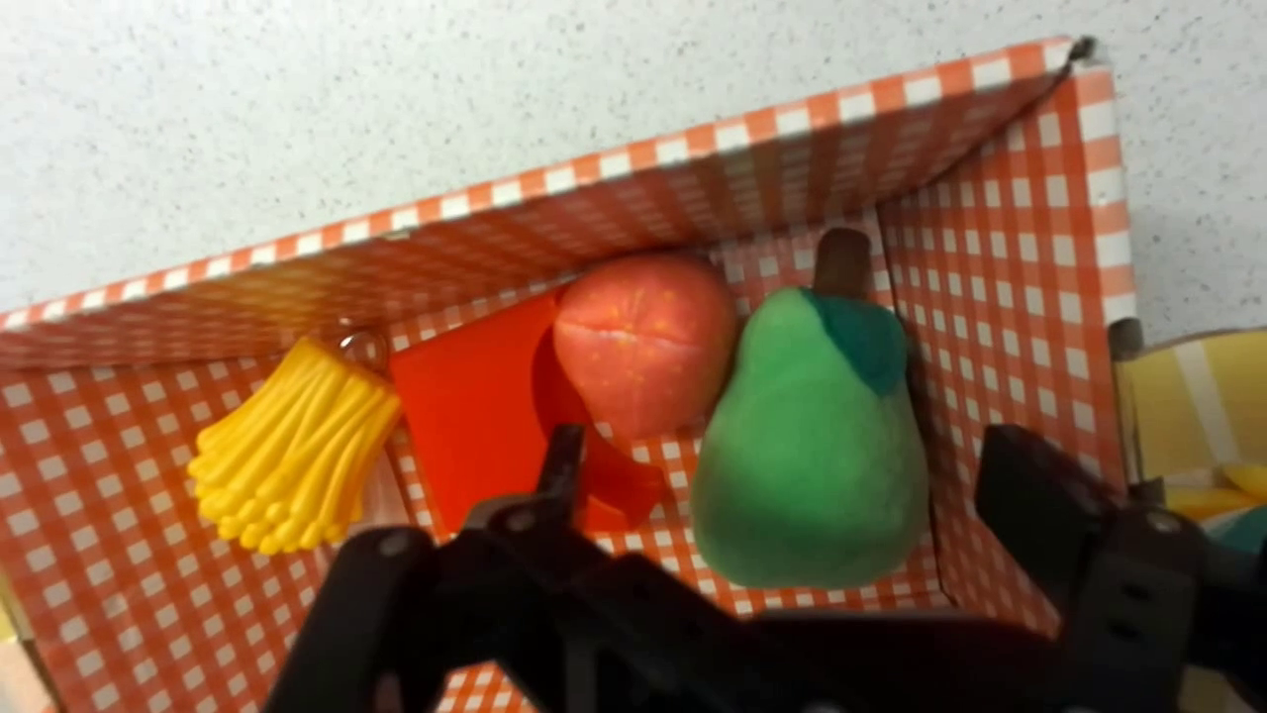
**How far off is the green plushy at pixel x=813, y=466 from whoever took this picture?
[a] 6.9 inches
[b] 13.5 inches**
[a] 6.9 inches

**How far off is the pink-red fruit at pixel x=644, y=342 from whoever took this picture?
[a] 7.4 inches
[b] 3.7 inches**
[a] 7.4 inches

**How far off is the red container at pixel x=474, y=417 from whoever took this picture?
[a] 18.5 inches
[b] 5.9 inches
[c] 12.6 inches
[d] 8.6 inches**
[d] 8.6 inches

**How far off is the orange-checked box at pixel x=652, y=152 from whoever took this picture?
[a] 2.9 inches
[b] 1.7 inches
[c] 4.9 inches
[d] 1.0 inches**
[c] 4.9 inches

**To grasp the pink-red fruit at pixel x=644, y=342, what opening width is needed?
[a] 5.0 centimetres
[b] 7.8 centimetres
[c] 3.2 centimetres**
[a] 5.0 centimetres

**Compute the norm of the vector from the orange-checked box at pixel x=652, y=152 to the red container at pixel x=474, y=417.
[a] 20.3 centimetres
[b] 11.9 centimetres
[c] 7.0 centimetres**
[b] 11.9 centimetres

